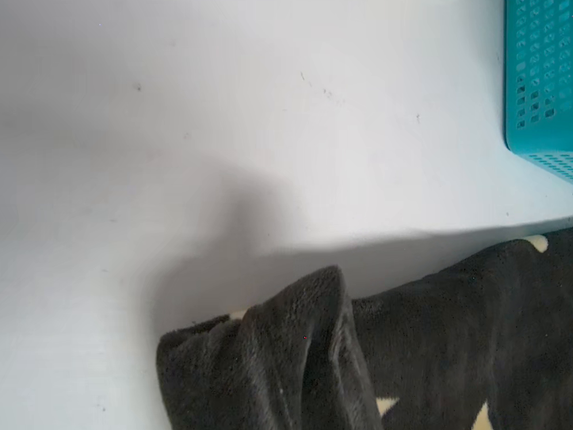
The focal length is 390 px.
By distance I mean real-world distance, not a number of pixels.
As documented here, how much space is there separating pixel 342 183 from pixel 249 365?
0.142 m

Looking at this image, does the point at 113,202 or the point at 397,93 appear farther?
the point at 397,93

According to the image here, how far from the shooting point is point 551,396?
0.342 m

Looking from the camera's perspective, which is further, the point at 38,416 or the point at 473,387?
the point at 473,387

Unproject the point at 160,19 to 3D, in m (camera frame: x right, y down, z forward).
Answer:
(-0.059, -0.086, 0.195)

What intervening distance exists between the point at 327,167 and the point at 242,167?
0.192 feet

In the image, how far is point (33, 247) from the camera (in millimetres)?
154

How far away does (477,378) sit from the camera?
0.251 meters

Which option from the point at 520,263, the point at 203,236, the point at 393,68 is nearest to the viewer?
the point at 203,236

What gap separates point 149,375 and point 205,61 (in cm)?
14.5

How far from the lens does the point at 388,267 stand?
26.1cm

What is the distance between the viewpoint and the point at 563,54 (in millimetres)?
325

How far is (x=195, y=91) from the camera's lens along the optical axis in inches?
7.87

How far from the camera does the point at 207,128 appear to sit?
201 millimetres

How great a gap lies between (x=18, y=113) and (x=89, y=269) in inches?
2.43

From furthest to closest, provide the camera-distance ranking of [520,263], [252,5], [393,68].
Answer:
[520,263] → [393,68] → [252,5]

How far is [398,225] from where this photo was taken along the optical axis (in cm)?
27.1

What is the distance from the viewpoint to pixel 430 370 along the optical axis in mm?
213

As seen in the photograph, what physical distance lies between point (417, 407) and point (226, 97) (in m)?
0.193

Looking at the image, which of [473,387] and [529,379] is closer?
[473,387]

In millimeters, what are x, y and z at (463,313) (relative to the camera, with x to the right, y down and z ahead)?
(113, 59, 235)

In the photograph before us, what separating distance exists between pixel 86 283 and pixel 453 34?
0.333 meters

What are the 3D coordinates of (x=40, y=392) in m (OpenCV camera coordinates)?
(-0.094, 0.064, 0.149)
